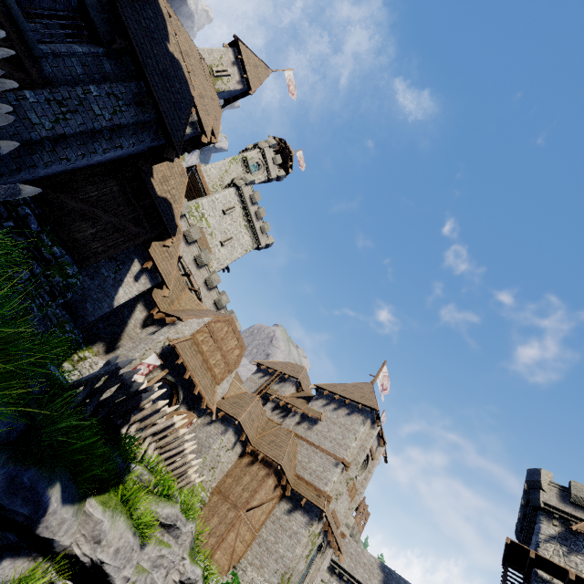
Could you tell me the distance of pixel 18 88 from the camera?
685 cm

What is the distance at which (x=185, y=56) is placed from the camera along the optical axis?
15867mm

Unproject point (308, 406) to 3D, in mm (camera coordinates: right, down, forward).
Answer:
(1653, 11214, 28594)

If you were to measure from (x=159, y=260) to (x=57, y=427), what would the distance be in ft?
36.3

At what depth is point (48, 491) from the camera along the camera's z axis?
208 inches

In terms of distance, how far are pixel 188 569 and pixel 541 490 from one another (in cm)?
2985

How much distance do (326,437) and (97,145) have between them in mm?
25362

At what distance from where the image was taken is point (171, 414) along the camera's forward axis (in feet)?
57.1

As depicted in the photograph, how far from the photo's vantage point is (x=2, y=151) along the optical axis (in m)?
4.96

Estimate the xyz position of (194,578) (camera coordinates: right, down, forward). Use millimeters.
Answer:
(-3346, 9882, 10055)

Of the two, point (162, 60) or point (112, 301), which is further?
point (112, 301)

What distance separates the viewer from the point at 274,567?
18.6m

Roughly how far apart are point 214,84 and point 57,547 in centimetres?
2832

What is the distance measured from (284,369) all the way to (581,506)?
2752 centimetres

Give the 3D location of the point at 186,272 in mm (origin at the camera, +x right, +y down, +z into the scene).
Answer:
(-11911, -2217, 33000)

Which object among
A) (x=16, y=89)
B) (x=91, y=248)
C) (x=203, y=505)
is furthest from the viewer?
(x=203, y=505)

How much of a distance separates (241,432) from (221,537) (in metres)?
6.13

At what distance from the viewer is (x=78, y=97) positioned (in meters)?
7.59

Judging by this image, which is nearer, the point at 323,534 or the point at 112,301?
the point at 112,301

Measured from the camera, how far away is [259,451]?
21938 mm

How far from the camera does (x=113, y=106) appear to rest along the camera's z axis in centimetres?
819

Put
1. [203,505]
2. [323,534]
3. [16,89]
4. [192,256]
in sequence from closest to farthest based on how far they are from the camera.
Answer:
[16,89], [203,505], [323,534], [192,256]

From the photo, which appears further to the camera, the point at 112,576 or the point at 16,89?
the point at 112,576
